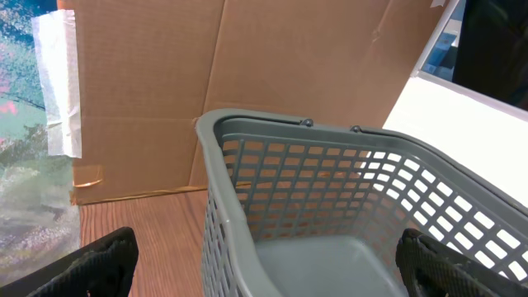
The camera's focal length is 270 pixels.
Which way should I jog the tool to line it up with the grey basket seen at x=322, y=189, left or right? right
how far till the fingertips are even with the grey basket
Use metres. 0.319 m
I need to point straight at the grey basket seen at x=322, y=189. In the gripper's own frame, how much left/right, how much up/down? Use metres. right by 0.098 m and down by 0.198 m
